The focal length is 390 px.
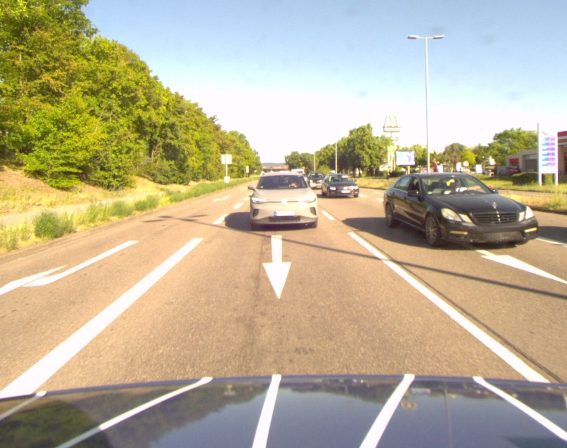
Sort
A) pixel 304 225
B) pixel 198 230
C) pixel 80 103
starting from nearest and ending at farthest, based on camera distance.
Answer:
1. pixel 304 225
2. pixel 198 230
3. pixel 80 103

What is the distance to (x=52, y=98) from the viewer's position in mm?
21966

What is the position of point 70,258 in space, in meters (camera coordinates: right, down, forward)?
(-4.68, 0.72, 8.63)

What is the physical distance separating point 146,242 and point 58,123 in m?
14.6

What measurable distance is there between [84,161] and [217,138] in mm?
41529

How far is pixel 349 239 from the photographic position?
9.82 m

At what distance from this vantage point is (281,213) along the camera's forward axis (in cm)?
1094

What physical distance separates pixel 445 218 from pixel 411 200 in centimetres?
132

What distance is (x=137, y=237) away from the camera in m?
11.3

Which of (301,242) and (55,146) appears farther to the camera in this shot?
(55,146)

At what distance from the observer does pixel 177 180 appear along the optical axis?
1623 inches

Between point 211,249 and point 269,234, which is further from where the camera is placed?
point 269,234

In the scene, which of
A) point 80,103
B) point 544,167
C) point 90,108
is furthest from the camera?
point 544,167

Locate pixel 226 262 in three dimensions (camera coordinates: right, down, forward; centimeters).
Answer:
(-111, 72, 769)

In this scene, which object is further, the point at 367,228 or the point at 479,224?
the point at 367,228

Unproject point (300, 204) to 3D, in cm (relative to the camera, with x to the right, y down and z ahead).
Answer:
(46, -58, 1109)

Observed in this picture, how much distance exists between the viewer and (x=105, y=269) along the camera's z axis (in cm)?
750

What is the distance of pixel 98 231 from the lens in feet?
38.3

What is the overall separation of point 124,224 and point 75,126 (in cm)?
1072

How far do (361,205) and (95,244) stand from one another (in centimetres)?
1216

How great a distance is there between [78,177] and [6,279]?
53.6 ft

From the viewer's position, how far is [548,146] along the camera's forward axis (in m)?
38.8

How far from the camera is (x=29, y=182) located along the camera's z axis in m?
19.3
